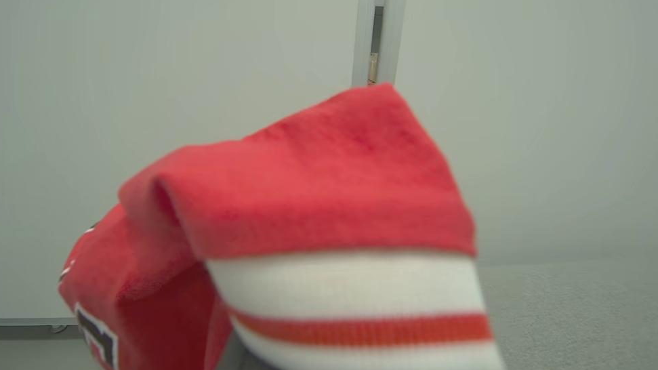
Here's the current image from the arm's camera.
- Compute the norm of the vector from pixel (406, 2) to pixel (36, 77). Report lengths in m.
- roughly 0.677 meters
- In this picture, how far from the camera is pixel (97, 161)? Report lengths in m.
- Roughly 0.610 meters from the viewpoint.
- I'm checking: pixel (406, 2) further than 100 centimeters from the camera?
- No
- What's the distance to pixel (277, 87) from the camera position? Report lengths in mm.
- Depth: 633 millimeters.
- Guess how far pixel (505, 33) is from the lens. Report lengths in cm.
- Close to 67.1 centimeters.
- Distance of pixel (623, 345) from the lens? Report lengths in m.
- Approximately 0.349 meters.
